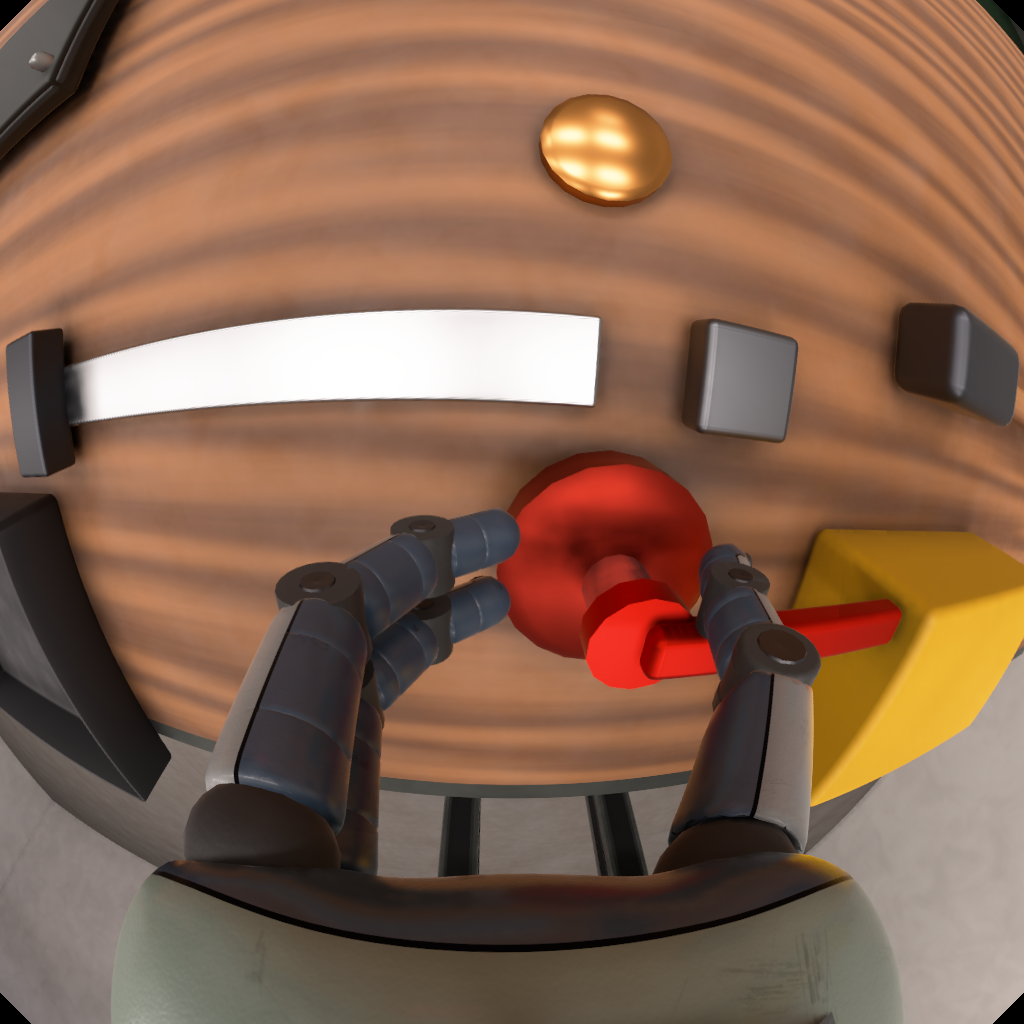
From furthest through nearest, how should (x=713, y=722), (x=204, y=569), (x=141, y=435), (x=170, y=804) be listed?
(x=170, y=804), (x=204, y=569), (x=141, y=435), (x=713, y=722)

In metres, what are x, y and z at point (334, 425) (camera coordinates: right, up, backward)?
(-0.073, 0.035, -0.161)

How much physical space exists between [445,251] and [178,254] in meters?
0.131

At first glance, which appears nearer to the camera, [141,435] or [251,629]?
[141,435]

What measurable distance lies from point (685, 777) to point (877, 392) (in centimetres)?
28.9

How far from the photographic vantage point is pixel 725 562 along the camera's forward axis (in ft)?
0.372

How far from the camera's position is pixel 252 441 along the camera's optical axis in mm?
161

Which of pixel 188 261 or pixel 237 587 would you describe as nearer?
pixel 188 261

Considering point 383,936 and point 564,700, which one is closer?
point 383,936

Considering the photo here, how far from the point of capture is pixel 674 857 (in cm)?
4.0

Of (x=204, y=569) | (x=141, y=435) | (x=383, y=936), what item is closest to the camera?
(x=383, y=936)

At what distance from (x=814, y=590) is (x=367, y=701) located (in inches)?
8.39

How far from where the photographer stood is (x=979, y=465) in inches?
6.78

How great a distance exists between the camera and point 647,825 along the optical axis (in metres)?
1.775

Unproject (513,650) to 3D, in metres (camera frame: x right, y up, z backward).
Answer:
(0.001, -0.069, -0.203)

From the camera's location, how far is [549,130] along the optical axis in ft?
0.363

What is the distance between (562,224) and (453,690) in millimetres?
226

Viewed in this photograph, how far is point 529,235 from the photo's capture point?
0.136m

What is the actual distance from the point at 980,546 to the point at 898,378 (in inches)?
6.10

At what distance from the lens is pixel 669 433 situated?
16.5cm

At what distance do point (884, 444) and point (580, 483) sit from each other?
184 millimetres

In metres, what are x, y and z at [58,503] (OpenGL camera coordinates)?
(-0.304, 0.006, -0.166)

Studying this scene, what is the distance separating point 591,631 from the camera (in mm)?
120
